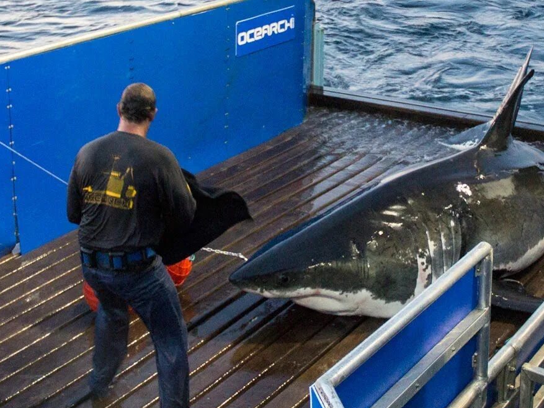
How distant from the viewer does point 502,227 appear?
678 centimetres

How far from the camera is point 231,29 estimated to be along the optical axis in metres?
9.06

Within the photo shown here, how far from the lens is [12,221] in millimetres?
7175

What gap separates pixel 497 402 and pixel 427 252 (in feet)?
6.63

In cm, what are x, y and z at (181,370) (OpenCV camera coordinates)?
(-48, 88, 476)

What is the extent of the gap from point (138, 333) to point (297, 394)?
130 cm

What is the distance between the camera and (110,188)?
451 centimetres

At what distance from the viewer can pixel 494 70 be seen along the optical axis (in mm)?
19333

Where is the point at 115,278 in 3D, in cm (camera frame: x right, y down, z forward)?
(-81, 39, 464)

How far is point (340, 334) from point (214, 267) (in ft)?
4.52

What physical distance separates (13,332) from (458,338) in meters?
3.51

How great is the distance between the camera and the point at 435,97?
57.4 ft

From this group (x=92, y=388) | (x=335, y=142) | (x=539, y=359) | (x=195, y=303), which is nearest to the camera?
(x=539, y=359)

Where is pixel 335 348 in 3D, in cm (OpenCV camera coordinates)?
(42, 96, 597)

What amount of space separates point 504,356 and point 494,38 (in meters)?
18.6

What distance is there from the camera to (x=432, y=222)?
6.43m

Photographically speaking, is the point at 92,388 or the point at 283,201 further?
the point at 283,201

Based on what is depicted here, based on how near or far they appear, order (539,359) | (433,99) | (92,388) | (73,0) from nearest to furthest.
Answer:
1. (539,359)
2. (92,388)
3. (433,99)
4. (73,0)

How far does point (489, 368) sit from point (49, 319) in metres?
3.37

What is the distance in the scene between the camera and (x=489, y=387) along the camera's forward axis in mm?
4317

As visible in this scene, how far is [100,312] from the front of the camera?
502 centimetres

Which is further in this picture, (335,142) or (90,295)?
(335,142)

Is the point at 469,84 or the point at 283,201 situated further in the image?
the point at 469,84
